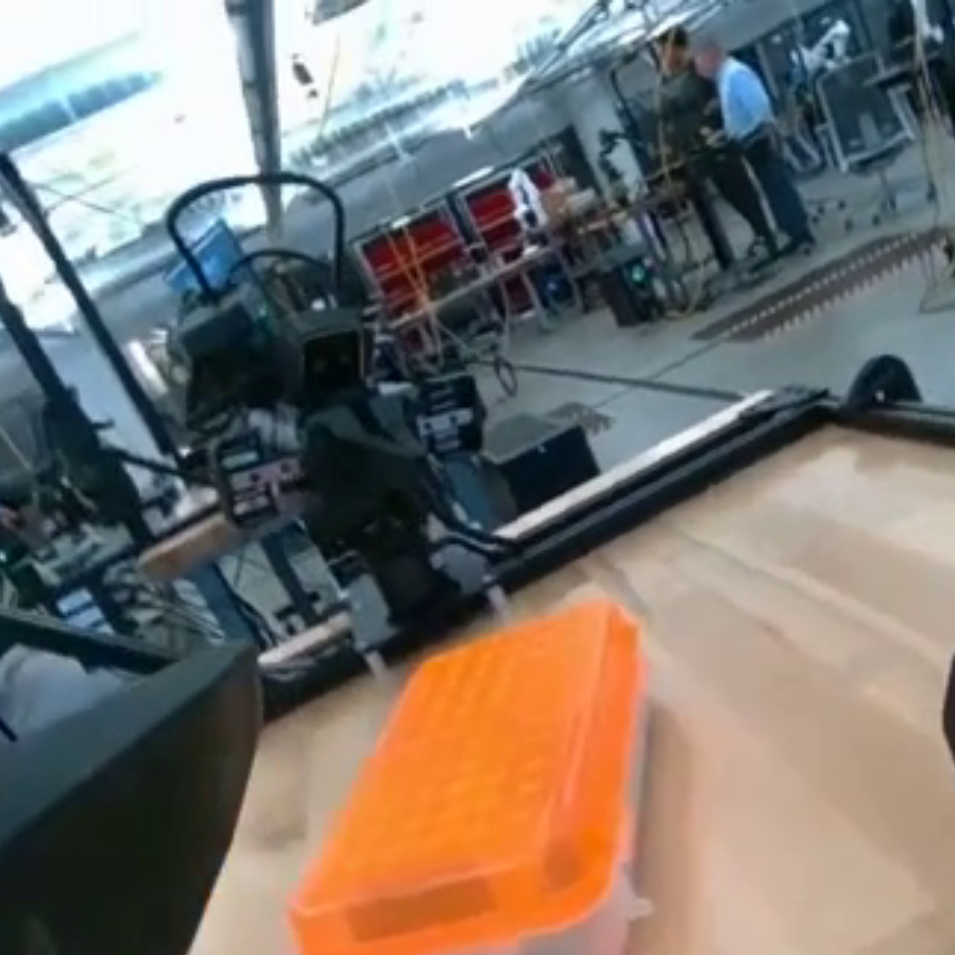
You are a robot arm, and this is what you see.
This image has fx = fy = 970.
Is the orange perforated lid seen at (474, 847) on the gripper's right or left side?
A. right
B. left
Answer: B
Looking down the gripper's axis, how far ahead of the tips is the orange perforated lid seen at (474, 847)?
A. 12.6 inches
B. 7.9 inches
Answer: B
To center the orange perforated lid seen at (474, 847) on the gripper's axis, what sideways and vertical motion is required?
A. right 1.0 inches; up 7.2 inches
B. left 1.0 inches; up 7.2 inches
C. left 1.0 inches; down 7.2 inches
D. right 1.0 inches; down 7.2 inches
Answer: C
